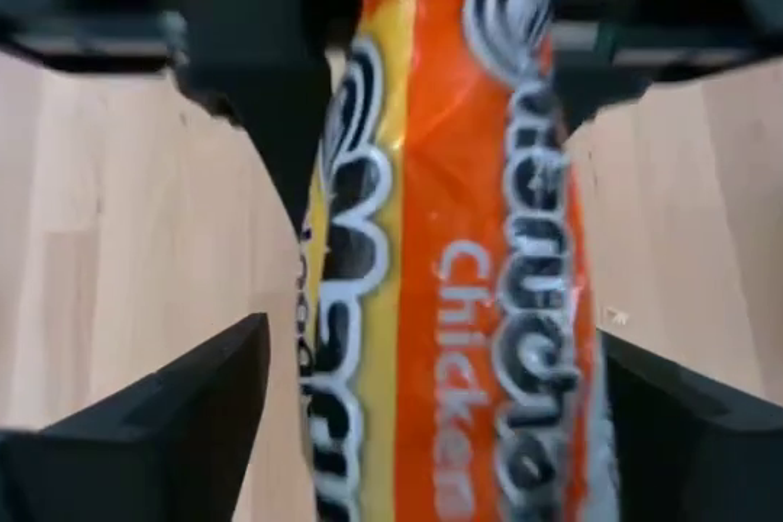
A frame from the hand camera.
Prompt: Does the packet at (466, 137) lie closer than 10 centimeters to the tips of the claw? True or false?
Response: true

